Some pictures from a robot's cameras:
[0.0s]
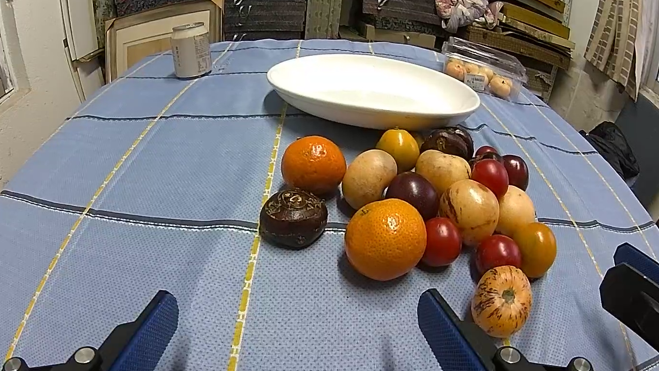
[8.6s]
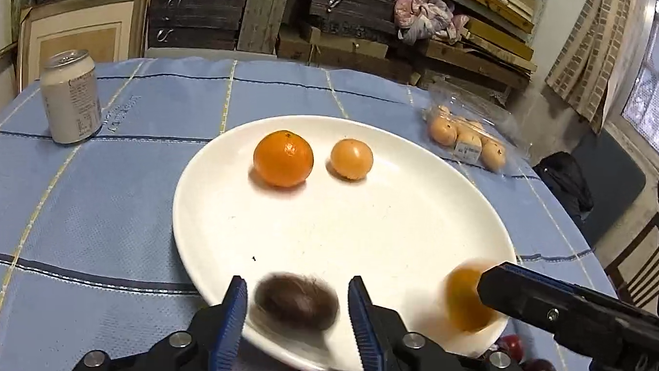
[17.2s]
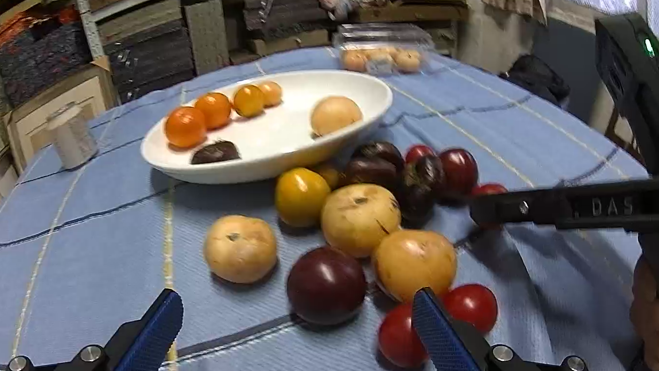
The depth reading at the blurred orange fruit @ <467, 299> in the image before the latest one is twelve centimetres.
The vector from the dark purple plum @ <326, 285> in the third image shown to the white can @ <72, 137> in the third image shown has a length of forty-one centimetres.
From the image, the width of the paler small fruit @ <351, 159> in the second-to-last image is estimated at four centimetres.
